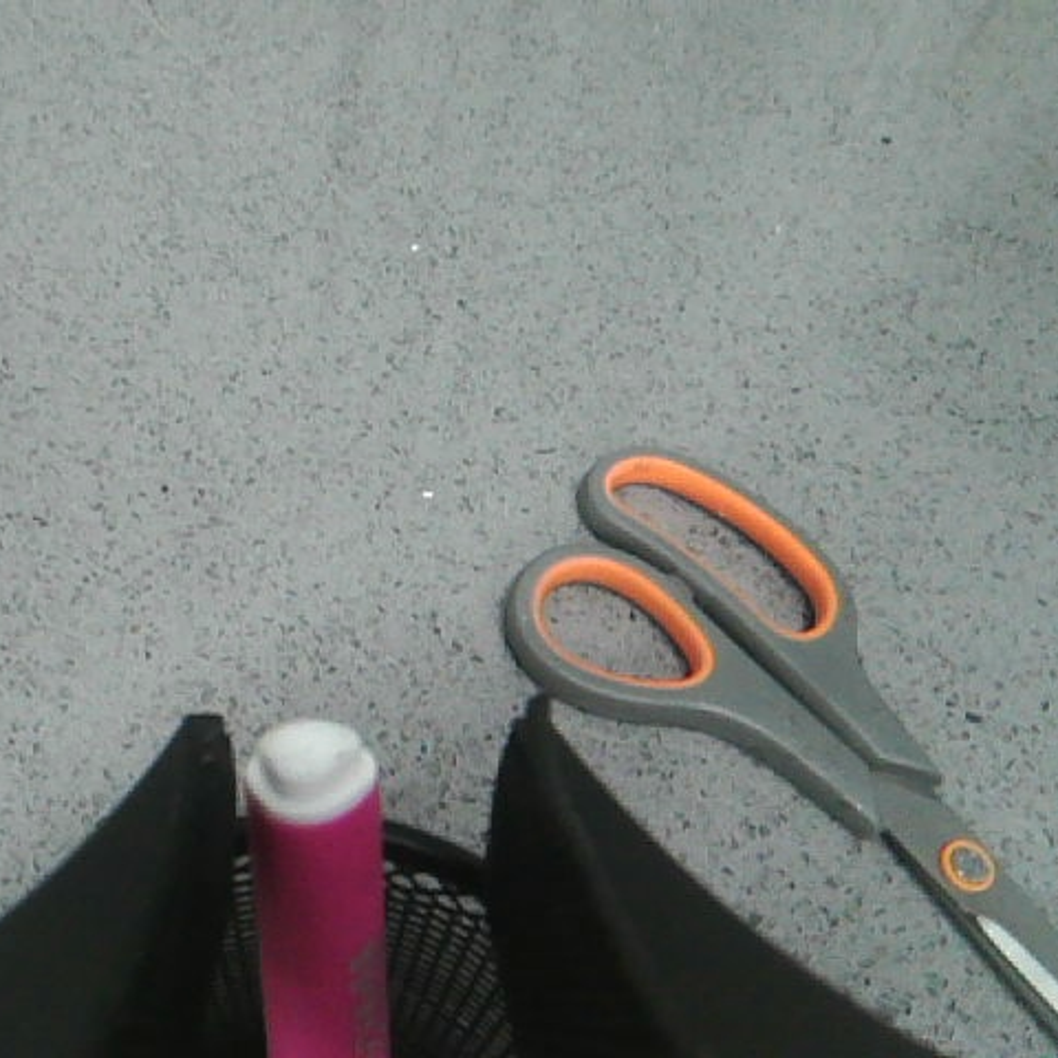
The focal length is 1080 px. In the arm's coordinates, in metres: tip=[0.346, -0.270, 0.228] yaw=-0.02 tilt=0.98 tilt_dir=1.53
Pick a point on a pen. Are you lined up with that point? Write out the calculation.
Pen: pixel (318, 904)
Going straight down, the gripper lands at: (361, 816)
Offset right in the image: about -0.004 m
Offset up in the image: about -0.007 m
Image right, in the arm's axes = (cos(yaw), sin(yaw)) = (cos(-0.02), sin(-0.02)) = (1.000, -0.020)
Image up, in the arm's axes = (-sin(yaw), cos(yaw)) = (0.020, 1.000)
Move = offset right * image right + offset up * image up = -0.004 * (1.000, -0.020) + (-0.007) * (0.020, 1.000) = (-0.004, -0.007) m
Target = tip + move = (0.346, -0.270) + (-0.004, -0.007) = (0.342, -0.277) m
Distance to move = sqrt((-0.004)^2 + (-0.007)^2) = 0.008 m
Lined up (within 0.02 m)? 0.008 < 0.02, so yes
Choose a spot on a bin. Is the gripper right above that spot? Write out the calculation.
Bin: pixel (435, 951)
Going straight down, the gripper lands at: (361, 816)
Offset right in the image: about 0.012 m
Offset up in the image: about -0.006 m
Image right, in the arm's axes = (cos(yaw), sin(yaw)) = (cos(-0.02), sin(-0.02)) = (1.000, -0.020)
Image up, in the arm's axes = (-sin(yaw), cos(yaw)) = (0.020, 1.000)
Move = offset right * image right + offset up * image up = 0.012 * (1.000, -0.020) + (-0.006) * (0.020, 1.000) = (0.012, -0.006) m
Target = tip + move = (0.346, -0.270) + (0.012, -0.006) = (0.358, -0.276) m
Distance to move = sqrt(0.012^2 + (-0.006)^2) = 0.013 m
Lined up (within 0.02 m)? 0.013 < 0.02, so yes
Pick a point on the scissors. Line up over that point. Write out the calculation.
Scissors: pixel (721, 640)
Going straight down, the gripper lands at: (361, 816)
Offset right in the image: about 0.091 m
Offset up in the image: about 0.081 m
Image right, in the arm's axes = (cos(yaw), sin(yaw)) = (cos(-0.02), sin(-0.02)) = (1.000, -0.020)
Image up, in the arm's axes = (-sin(yaw), cos(yaw)) = (0.020, 1.000)
Move = offset right * image right + offset up * image up = 0.091 * (1.000, -0.020) + 0.081 * (0.020, 1.000) = (0.093, 0.079) m
Target = tip + move = (0.346, -0.270) + (0.093, 0.079) = (0.439, -0.191) m
Distance to move = sqrt(0.093^2 + 0.079^2) = 0.122 m
Lined up to begin with (within 0.02 m)? 0.122 >= 0.02, so no
